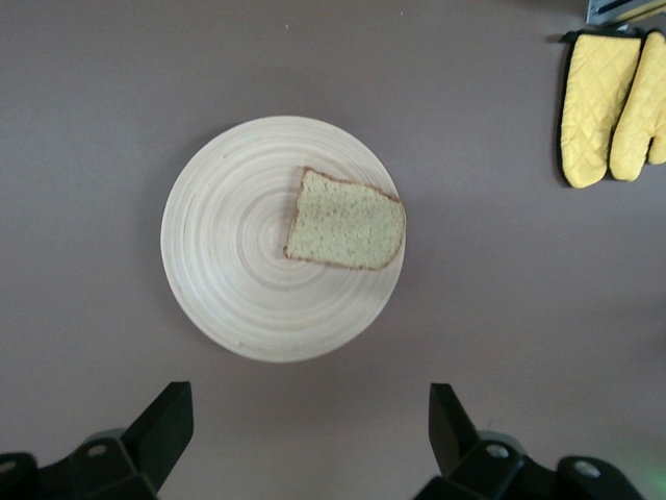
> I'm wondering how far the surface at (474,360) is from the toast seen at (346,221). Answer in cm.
32.7
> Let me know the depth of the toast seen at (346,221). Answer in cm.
52.4
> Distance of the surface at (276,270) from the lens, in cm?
53.0
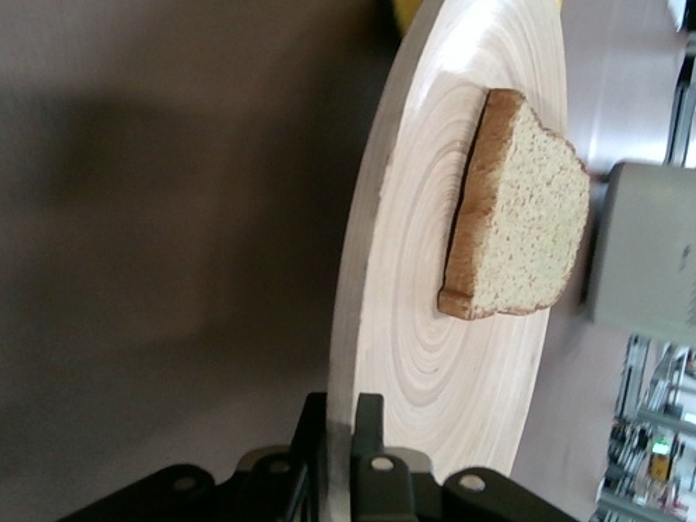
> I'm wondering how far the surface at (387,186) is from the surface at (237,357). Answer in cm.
12.0
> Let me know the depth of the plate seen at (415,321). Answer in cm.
25.0
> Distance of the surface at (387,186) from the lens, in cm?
13.4
